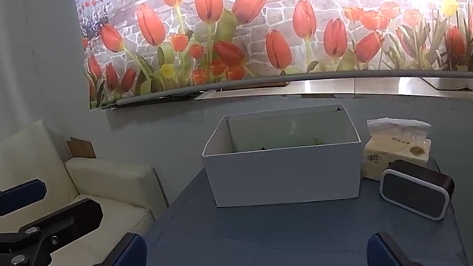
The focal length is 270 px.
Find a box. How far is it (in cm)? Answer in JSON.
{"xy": [283, 173], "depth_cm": 47.8}
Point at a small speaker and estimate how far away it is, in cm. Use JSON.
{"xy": [416, 190], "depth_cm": 39.8}
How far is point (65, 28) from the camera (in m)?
0.847
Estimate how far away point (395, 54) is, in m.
0.555
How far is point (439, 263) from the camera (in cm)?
31.1
